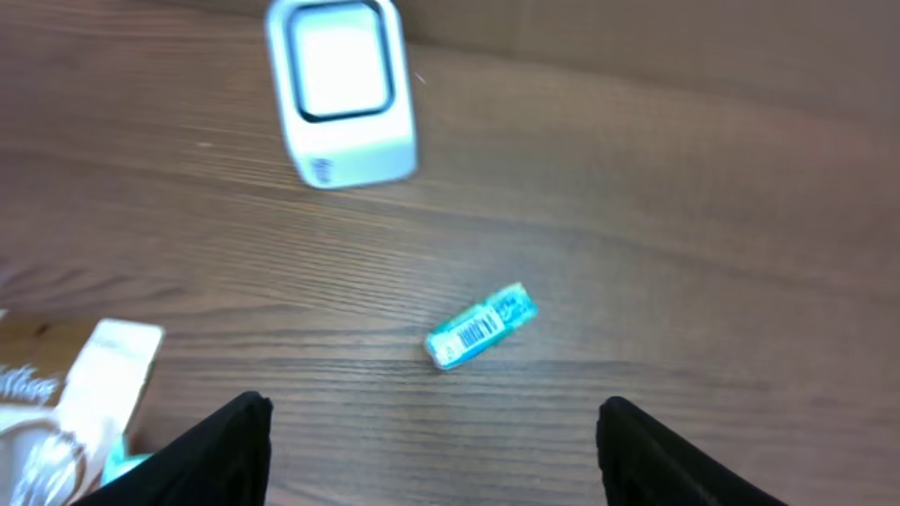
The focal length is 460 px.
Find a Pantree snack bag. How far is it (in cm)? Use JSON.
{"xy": [76, 363], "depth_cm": 31.1}
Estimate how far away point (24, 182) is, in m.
0.370
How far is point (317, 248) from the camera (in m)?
0.358
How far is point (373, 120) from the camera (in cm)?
32.0
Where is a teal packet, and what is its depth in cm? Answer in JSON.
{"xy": [473, 331], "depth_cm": 29.1}
